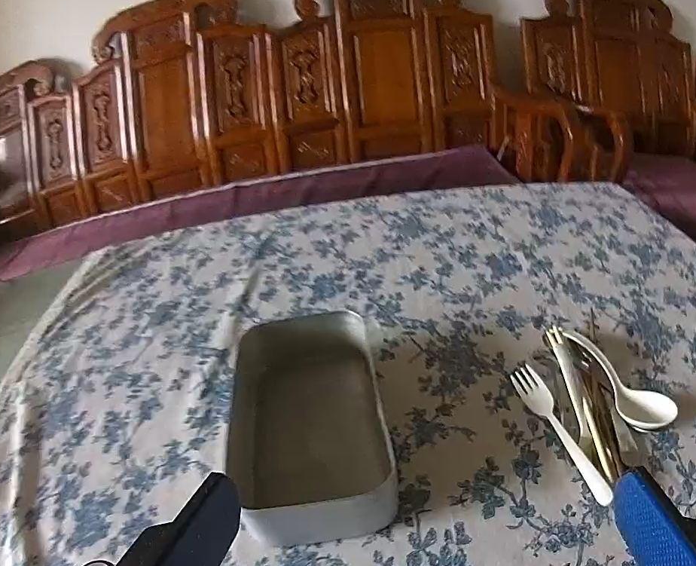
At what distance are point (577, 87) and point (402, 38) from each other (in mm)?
600

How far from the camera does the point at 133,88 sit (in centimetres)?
133.5

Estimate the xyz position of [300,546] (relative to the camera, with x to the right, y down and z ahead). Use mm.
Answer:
(-41, 188, 297)

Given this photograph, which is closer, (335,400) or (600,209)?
(335,400)

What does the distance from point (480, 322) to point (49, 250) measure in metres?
1.357

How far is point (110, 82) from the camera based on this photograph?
1.328m

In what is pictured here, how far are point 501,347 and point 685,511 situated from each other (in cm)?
24.7

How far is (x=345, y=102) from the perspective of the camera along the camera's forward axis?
136.5 cm

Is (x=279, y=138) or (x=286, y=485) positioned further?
(x=279, y=138)

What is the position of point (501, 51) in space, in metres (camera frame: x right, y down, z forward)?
(0.474, -0.794, 1.360)

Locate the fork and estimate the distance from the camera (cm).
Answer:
(560, 429), 33.6 cm

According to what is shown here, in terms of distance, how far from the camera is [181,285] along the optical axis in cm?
65.8

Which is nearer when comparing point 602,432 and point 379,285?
point 602,432

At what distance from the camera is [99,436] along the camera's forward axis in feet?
1.369

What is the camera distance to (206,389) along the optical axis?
45.9cm

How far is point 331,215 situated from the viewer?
30.89 inches

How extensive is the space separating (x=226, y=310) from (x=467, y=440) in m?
0.348

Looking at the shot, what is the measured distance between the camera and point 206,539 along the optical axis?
0.307 feet
